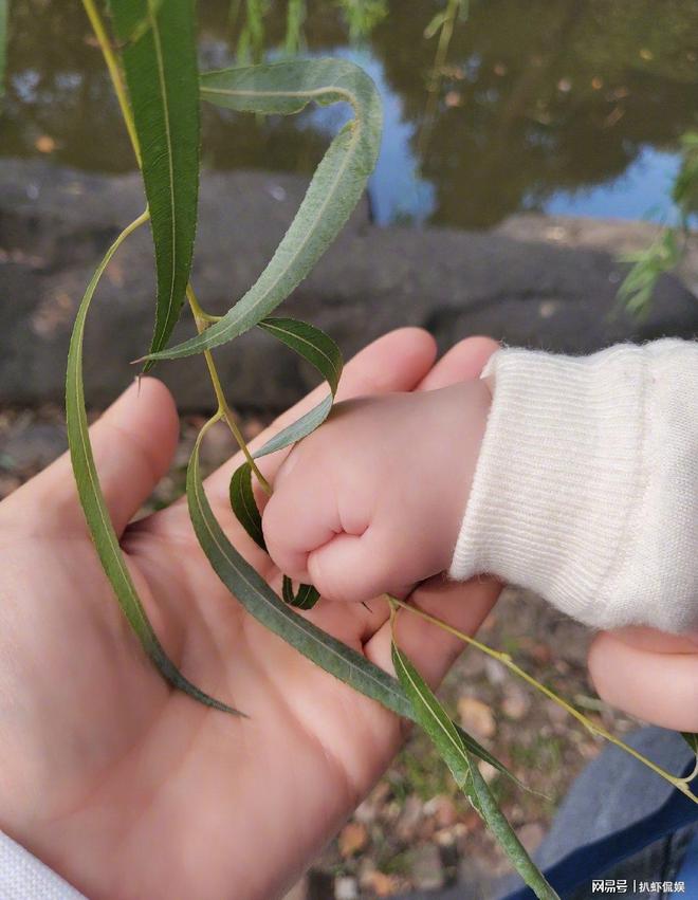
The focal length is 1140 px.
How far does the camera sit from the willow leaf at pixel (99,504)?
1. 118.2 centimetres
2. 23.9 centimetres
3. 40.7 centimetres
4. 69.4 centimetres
2. 23.9 centimetres
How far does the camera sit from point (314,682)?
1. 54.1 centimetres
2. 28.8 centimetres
2. 28.8 centimetres
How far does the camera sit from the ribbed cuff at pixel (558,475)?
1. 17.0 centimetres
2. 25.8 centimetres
2. 25.8 centimetres
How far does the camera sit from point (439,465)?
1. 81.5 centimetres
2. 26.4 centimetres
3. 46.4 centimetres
2. 26.4 centimetres
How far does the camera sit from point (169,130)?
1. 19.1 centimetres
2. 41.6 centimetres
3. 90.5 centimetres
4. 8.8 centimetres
1. 19.1 centimetres
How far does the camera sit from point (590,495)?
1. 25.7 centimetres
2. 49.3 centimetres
1. 25.7 centimetres
